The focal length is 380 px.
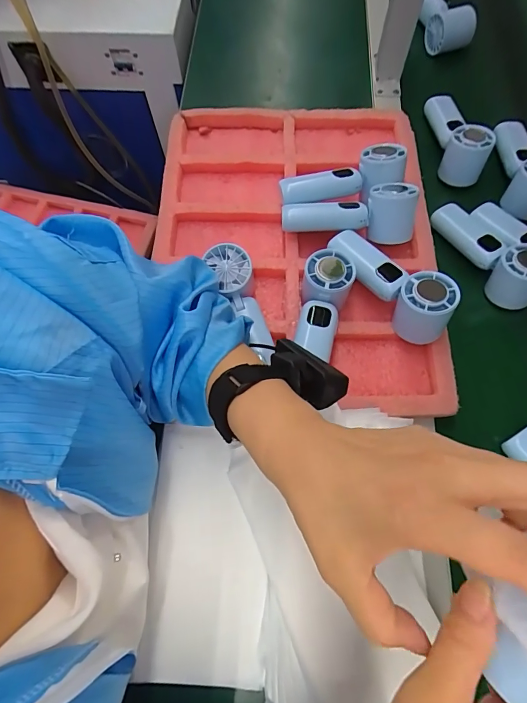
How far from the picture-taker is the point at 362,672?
29.6 centimetres

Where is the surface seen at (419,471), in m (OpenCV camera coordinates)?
(0.072, 0.055, 0.177)

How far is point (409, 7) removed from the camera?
1.557ft

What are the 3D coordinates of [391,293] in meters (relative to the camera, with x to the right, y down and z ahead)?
(0.134, -0.061, 0.396)

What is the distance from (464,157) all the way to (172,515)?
0.525 metres

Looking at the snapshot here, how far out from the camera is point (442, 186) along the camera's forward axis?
1.692 ft

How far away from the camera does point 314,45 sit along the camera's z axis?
2.511 ft

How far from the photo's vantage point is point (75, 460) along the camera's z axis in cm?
24.1

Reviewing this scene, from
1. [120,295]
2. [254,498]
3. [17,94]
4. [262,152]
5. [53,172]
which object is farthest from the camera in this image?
[53,172]

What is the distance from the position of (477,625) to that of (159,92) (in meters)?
0.844

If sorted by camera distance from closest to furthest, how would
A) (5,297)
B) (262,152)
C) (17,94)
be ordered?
(5,297), (262,152), (17,94)

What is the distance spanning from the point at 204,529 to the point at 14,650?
19.6 centimetres

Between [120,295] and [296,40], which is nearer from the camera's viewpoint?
[120,295]

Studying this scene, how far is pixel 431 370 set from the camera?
1.317 feet

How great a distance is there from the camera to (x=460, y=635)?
0.548 ft

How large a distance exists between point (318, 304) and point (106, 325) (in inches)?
8.69

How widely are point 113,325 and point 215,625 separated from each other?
11.60 inches

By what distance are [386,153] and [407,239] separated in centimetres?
10.0

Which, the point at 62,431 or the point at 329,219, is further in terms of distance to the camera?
the point at 329,219

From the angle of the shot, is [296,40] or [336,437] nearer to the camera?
[336,437]

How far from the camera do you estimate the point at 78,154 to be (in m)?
0.816

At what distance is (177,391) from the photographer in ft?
1.041

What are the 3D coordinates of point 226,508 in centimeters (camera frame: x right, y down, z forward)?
(-3.7, 15.6, 37.9)
